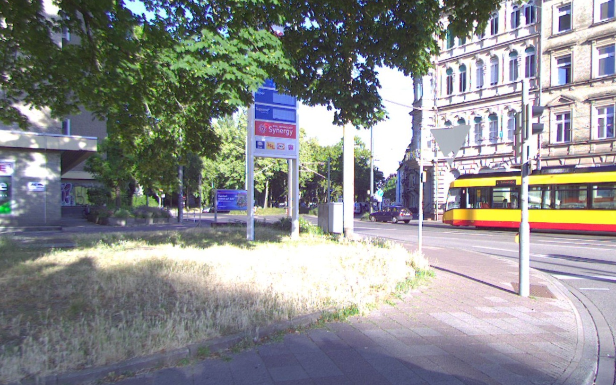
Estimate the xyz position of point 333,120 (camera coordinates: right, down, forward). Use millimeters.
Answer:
(451, -1209, 8268)

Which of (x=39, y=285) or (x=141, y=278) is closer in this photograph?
(x=39, y=285)

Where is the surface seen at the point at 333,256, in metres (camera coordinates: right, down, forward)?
(0.56, 1.34, 10.09)

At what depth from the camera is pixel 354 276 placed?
24.7ft

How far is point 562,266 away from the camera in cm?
1103

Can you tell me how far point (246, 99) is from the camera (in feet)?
19.2

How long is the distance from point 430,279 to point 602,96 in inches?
1078

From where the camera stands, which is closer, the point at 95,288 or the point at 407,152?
the point at 95,288

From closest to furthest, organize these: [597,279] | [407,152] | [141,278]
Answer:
1. [141,278]
2. [597,279]
3. [407,152]

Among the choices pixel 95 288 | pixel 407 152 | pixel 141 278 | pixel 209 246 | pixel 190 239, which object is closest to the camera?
pixel 95 288

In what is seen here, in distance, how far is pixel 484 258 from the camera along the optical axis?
12.1 meters

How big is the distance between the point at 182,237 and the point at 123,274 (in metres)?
7.50

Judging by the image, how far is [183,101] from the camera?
9.58 meters

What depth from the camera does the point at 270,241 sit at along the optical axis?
1344cm

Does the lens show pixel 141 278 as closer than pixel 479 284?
Yes

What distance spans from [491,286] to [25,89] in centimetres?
1064

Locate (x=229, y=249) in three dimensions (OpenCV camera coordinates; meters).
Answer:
(-1.82, 1.31, 11.11)

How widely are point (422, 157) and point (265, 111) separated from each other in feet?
23.0

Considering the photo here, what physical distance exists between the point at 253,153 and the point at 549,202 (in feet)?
55.6

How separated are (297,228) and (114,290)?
985 centimetres

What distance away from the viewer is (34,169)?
21.9 metres

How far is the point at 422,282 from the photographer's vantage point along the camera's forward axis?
7919 millimetres

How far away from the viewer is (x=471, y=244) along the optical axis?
16.9 metres
